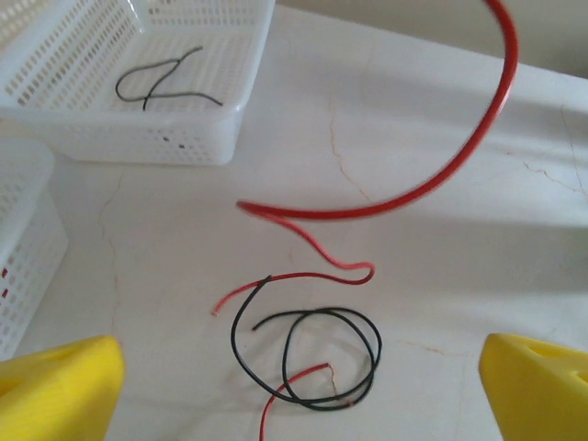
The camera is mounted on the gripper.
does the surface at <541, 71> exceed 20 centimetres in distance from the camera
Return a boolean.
true
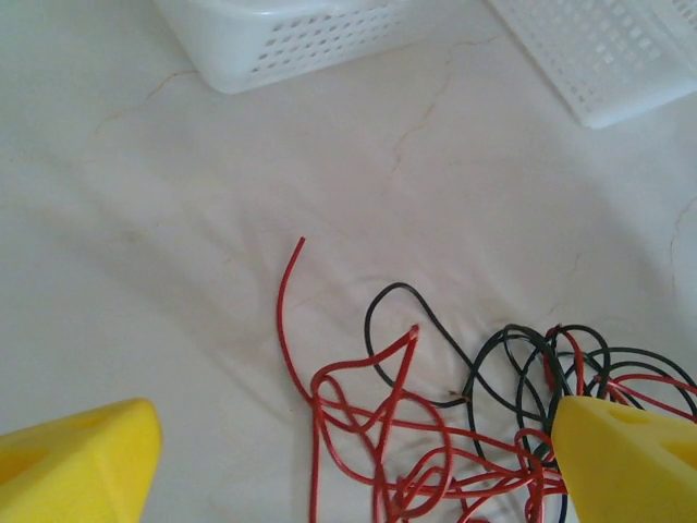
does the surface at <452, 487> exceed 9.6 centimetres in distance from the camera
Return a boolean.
true
